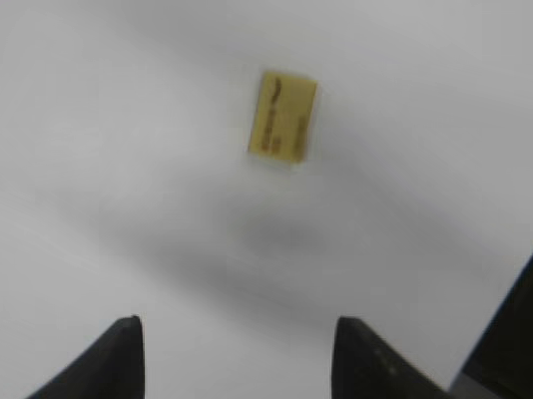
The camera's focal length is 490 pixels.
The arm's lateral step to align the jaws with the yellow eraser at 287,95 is 0.020m to the right.
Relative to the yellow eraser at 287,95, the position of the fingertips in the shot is lower.
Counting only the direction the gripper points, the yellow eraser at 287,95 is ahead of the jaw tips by 0.090m.
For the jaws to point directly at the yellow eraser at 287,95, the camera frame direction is up.
